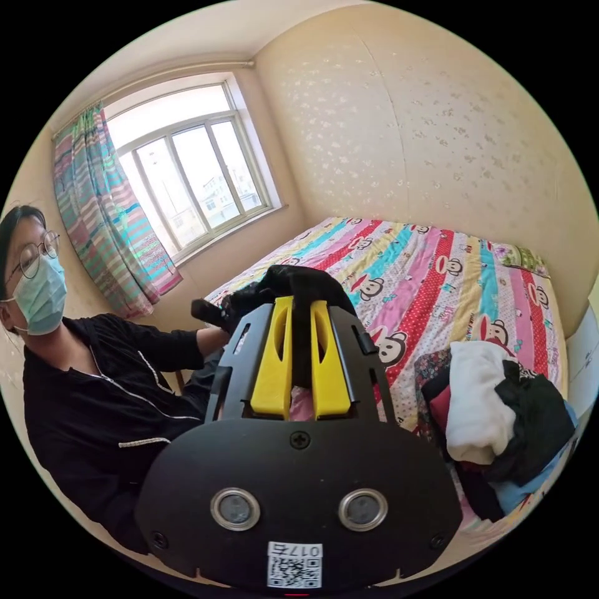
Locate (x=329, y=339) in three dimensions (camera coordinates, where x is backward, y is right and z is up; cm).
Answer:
(-8.7, 1.5, -1.7)

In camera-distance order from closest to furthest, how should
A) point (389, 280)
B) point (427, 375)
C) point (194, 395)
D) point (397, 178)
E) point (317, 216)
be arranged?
1. point (427, 375)
2. point (194, 395)
3. point (389, 280)
4. point (397, 178)
5. point (317, 216)

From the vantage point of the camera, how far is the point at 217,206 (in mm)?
1484

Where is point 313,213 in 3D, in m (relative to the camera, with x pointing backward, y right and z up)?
(-1.857, 0.156, 1.076)

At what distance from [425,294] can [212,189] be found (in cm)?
193.1

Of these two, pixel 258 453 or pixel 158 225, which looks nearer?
pixel 258 453

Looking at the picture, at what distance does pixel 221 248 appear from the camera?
4.842ft

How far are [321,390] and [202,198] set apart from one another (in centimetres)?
191.9

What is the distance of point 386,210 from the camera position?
1.254m

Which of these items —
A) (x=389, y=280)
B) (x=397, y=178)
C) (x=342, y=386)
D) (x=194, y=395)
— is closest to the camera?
(x=342, y=386)

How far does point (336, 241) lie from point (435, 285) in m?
0.813

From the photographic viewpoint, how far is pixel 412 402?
0.393 m

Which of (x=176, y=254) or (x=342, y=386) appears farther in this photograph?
(x=176, y=254)

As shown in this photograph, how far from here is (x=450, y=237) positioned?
0.887 meters

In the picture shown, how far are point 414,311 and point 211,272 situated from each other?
1.576m

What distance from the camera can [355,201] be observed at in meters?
1.402

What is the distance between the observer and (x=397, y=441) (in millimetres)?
42

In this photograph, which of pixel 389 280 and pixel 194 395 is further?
pixel 389 280

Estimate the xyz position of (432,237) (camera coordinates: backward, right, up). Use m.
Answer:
(-0.952, 0.920, 0.477)

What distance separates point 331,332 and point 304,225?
2148mm

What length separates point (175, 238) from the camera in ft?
4.321

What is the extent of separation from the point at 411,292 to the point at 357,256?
429 millimetres

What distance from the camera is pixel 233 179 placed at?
1.478 meters
